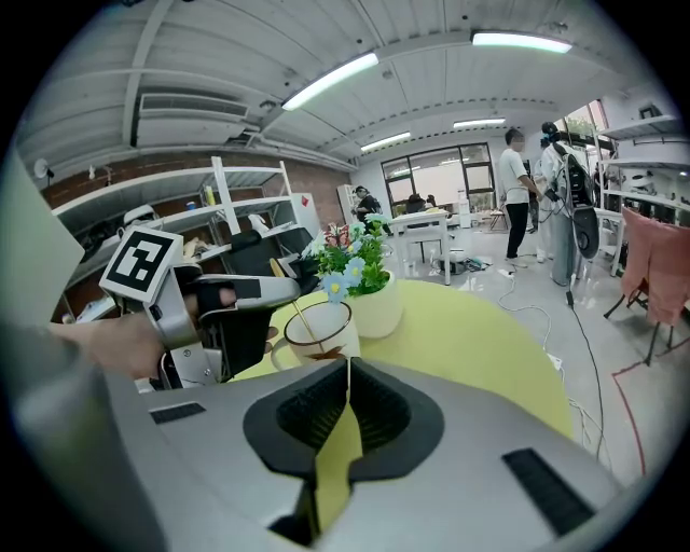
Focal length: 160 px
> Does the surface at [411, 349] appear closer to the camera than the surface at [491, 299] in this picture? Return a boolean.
true
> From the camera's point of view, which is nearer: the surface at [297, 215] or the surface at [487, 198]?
the surface at [297, 215]
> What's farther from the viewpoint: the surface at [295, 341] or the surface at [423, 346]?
the surface at [423, 346]
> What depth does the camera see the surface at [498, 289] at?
140 cm
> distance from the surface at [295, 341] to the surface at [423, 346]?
20 cm
